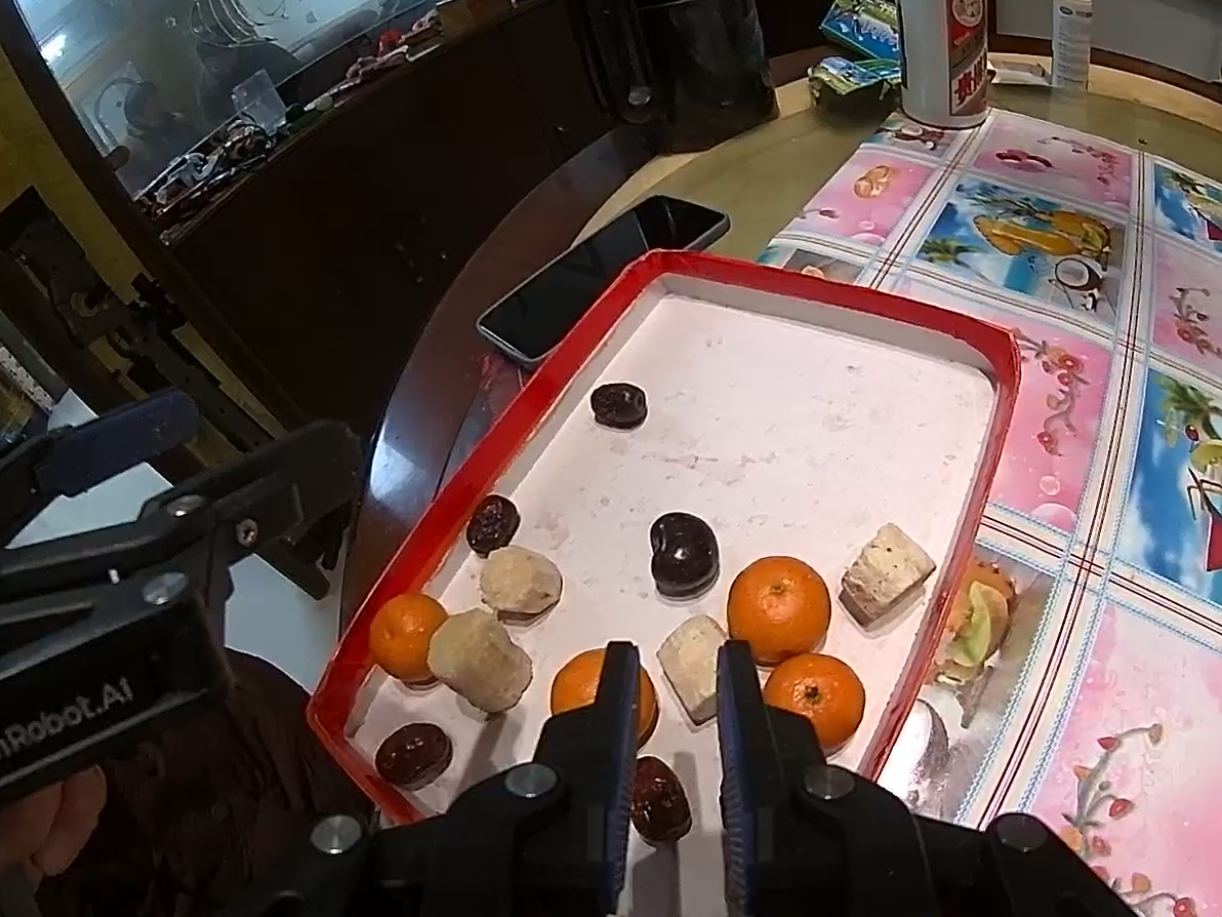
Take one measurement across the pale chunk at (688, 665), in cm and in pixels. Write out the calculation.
True span ≈ 3.2 cm
Endpoints: (683, 709), (695, 616)
Span in the image = √((695 - 683)² + (709 - 616)²) = 94 px
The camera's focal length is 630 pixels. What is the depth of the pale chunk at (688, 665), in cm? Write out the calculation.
Distance from the camera = focal length × true span / span in the image = 630 × 3.2 / 94 = 21.4 cm
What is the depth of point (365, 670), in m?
0.245
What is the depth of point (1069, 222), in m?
0.330
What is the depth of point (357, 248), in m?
1.040
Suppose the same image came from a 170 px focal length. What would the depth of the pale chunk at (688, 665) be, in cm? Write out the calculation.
Distance from the camera = focal length × true span / span in the image = 170 × 3.2 / 94 = 5.8 cm
